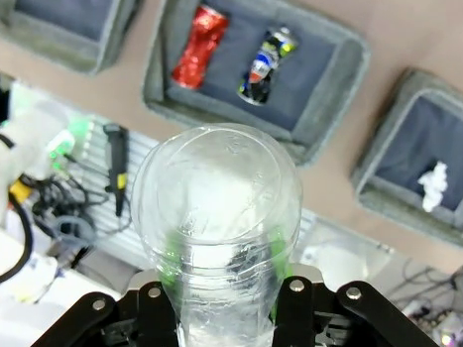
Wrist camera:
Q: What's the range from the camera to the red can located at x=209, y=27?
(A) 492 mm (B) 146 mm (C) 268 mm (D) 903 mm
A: A
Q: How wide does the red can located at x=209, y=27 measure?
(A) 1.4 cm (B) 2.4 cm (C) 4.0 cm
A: C
